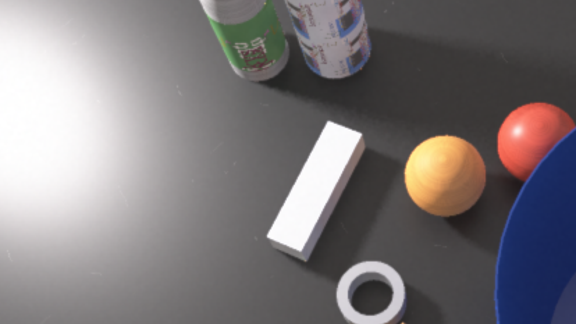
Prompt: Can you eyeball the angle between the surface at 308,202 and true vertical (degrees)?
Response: 90

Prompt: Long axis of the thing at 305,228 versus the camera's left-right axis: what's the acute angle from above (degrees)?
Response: 62

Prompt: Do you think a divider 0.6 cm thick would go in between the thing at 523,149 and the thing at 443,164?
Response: Yes

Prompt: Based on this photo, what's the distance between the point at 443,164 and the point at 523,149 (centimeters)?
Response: 5.7

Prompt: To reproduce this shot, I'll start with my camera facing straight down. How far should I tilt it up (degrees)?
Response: 27

